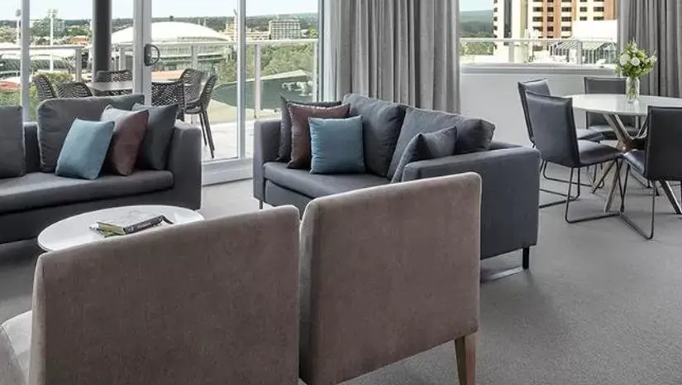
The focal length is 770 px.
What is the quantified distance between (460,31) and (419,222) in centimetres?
571

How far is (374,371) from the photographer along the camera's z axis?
104 inches

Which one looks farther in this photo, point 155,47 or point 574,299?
point 155,47

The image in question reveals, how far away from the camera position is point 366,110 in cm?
498

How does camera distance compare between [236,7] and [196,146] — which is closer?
[196,146]

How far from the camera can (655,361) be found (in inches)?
116

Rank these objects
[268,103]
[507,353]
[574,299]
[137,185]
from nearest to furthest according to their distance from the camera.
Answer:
1. [507,353]
2. [574,299]
3. [137,185]
4. [268,103]

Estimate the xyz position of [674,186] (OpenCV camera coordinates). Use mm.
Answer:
(2748, -51, 6173)

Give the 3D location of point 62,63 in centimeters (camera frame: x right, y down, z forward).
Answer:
(-219, -103, 619)

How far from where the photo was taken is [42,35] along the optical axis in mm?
6031

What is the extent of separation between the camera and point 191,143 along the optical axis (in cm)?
492

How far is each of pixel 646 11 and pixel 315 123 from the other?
3.88 meters

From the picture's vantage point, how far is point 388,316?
239cm

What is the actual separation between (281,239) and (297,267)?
103 millimetres

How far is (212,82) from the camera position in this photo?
6777mm

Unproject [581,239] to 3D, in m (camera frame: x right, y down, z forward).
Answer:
(1.50, 0.29, 4.71)

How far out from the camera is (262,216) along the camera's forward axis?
2.03 m

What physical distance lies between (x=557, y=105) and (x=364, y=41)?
261 cm

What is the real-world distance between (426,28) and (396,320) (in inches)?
212

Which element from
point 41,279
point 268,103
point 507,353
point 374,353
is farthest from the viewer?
point 268,103

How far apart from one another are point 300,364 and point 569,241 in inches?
112

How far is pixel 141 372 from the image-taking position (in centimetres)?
189

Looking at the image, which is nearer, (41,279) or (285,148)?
(41,279)
